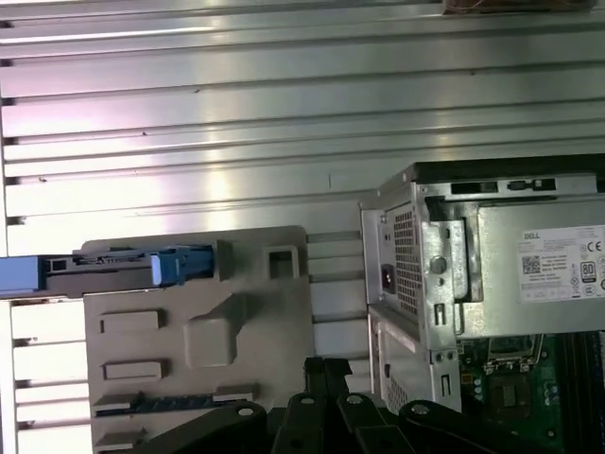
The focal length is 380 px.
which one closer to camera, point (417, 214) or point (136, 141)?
point (417, 214)
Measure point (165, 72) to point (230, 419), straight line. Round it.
0.37 m
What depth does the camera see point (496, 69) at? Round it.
0.39 m
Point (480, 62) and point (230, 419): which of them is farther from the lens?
point (480, 62)
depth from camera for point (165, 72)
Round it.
0.38 m
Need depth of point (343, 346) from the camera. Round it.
0.37 m
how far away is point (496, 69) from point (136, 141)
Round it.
0.38 m
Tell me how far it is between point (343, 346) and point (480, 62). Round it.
0.32 m
